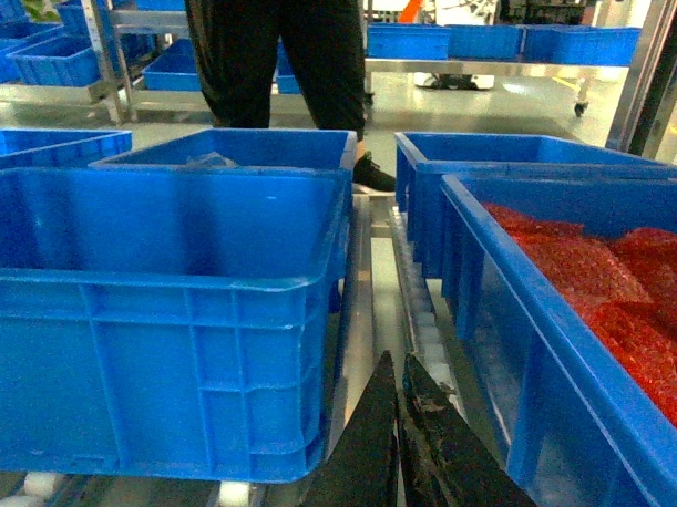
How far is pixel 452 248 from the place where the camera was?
542mm

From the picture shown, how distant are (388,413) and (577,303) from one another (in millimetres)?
365

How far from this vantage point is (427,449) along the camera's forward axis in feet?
0.227

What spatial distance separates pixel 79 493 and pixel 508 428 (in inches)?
13.92

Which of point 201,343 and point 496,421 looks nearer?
point 201,343

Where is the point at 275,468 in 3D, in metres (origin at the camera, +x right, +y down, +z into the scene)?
(-0.045, 0.153, 0.314)

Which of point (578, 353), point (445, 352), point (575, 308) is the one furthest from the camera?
point (445, 352)

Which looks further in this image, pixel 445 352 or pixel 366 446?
pixel 445 352

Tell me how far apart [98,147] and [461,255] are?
2.587ft

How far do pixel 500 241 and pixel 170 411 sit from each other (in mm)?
263

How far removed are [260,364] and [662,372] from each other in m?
0.261

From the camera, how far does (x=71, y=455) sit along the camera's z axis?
32.2 cm

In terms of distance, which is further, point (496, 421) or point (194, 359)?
point (496, 421)

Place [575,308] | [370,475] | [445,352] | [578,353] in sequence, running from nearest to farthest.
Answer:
[370,475] < [578,353] < [575,308] < [445,352]

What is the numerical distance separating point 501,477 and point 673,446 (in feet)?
0.428

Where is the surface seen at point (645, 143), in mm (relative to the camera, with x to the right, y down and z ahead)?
(621, -224, 883)

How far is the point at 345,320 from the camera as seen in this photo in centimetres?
52.5

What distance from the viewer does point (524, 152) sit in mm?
980

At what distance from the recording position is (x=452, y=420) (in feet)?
0.264

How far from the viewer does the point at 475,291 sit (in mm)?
442

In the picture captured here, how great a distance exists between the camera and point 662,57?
824mm

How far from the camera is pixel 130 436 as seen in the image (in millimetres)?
311

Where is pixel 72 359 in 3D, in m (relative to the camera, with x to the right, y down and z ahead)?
(-0.170, 0.068, 0.287)
